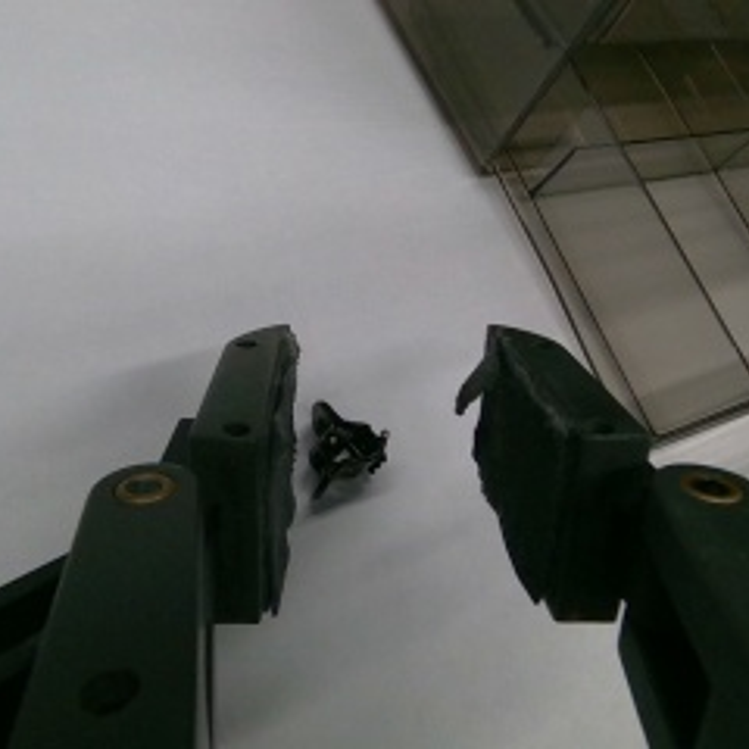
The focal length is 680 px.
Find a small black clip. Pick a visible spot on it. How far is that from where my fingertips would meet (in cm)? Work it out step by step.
Where the fingertips would meet: pixel (404, 413), depth ≈ 11.2 cm
Small black clip: pixel (351, 447), depth ≈ 11.3 cm
Forward = object depth − fingertip depth = 11.3 − 11.2 = 0.1 cm
Right of the fingertips ≈ -0.9 cm
Down from the fingertips ≈ 0.6 cm
Straight-line distance = √(forward² + right² + down²) = √(0.1² + (-0.9)² + 0.6²) = 1.1 cm
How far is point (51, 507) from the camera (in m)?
0.10
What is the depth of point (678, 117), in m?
0.20
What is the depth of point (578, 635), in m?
0.12
